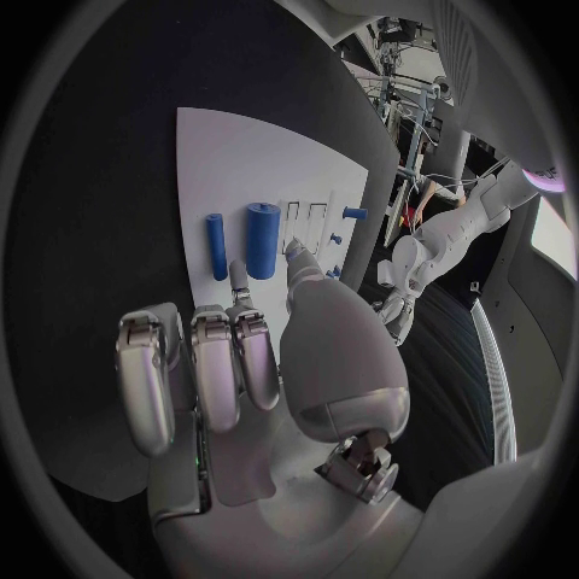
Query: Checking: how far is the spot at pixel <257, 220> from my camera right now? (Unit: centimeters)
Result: 14.0
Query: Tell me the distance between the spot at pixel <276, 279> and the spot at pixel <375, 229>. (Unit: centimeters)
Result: 54.8
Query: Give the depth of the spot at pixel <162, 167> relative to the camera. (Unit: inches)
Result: 3.3
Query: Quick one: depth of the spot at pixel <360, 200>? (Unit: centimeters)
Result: 34.5
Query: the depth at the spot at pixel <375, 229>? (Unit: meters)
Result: 0.584
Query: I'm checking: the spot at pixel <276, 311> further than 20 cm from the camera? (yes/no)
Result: yes
